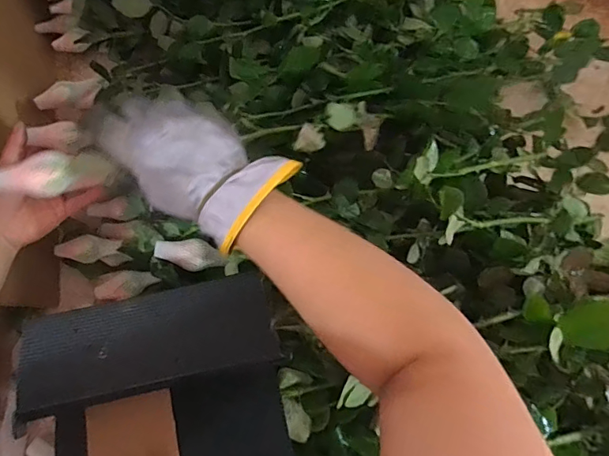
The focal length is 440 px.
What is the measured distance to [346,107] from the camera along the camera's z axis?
52.8 centimetres

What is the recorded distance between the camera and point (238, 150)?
0.381 m

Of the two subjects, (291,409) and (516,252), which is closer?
(291,409)

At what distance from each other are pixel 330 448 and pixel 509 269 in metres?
0.275

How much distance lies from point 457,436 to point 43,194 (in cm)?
33.3

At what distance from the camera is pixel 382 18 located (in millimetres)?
659

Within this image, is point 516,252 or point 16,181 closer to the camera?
point 16,181

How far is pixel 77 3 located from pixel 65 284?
421 millimetres

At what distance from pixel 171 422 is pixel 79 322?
12.4cm

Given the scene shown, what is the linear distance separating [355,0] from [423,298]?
49.0 centimetres

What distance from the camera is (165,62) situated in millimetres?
604

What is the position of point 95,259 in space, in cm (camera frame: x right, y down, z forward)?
(-26.3, 3.9, 51.7)

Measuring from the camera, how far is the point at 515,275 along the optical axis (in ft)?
1.760

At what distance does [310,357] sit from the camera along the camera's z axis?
44.2 cm

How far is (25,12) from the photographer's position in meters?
0.600

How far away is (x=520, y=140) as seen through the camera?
23.81 inches

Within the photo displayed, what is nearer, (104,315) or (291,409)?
(104,315)

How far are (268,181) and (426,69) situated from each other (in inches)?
15.83

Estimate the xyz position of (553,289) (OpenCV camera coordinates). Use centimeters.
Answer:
(25.3, 6.2, 52.7)

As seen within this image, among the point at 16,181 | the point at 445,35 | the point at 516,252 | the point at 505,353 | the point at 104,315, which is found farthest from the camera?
the point at 445,35

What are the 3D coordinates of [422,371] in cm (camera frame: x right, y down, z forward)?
(6.7, 8.5, 29.0)

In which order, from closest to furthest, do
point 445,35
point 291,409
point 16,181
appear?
1. point 16,181
2. point 291,409
3. point 445,35

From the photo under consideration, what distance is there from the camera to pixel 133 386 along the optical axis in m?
0.340
